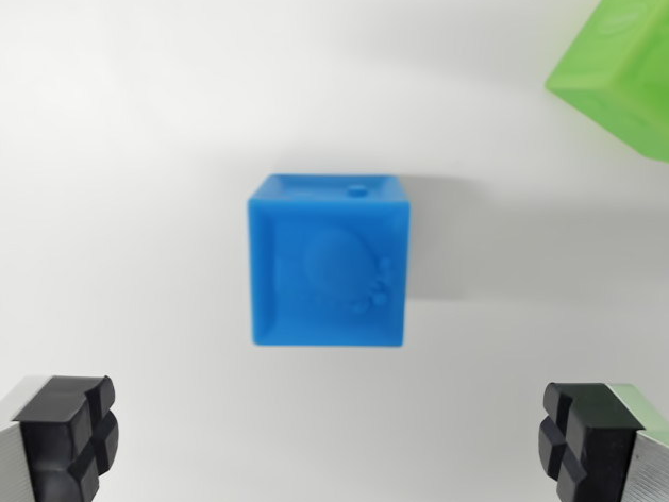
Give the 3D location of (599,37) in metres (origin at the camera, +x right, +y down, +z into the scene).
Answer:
(0.092, -0.074, 0.188)

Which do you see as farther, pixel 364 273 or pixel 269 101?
pixel 269 101

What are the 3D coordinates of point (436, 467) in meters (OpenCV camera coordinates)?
(0.050, 0.107, 0.266)

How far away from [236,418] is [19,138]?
0.507 ft

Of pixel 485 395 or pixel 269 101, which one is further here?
pixel 485 395

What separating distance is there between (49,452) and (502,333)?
198 mm

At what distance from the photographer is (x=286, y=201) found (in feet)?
0.599

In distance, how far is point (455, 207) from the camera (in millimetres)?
229

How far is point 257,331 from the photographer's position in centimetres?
19.5

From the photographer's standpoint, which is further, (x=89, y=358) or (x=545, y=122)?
(x=89, y=358)

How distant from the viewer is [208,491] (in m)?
0.271

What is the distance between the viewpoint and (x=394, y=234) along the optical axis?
0.184 meters

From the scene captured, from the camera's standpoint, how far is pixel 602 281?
0.237m

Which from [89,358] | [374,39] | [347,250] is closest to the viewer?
[347,250]

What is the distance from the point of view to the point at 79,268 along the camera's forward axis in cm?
23.9

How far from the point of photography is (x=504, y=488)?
26.8 cm

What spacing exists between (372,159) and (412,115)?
23 millimetres

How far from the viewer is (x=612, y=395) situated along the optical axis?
0.100 metres

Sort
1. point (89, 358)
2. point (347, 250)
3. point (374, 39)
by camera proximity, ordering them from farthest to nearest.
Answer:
point (89, 358), point (374, 39), point (347, 250)

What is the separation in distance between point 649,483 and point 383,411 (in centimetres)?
17.7

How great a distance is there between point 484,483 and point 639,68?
20.1 centimetres

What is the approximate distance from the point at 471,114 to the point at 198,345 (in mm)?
157

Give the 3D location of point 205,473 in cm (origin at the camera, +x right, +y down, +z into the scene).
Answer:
(-6.4, 11.0, 26.8)
